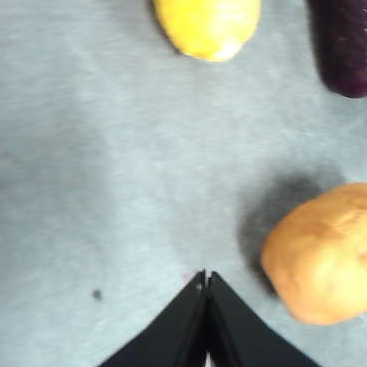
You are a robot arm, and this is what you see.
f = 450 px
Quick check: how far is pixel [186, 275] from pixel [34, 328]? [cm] 7.0 centimetres
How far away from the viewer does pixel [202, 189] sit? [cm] 22.6 centimetres
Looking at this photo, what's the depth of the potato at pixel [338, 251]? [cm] 19.8 centimetres
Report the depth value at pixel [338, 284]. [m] 0.197 metres
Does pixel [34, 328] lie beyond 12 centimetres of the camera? Yes
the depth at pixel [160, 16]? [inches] 8.4 inches
